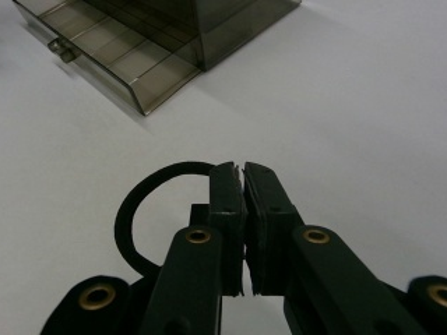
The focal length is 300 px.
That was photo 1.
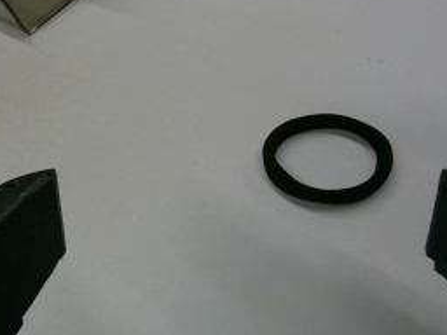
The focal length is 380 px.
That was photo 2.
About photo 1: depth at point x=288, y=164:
199 millimeters
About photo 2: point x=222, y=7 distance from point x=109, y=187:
142 millimeters
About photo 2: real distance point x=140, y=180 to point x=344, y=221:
87 millimeters
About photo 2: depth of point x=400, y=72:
180 millimeters
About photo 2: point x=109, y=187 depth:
170 millimeters
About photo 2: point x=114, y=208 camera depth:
163 millimeters
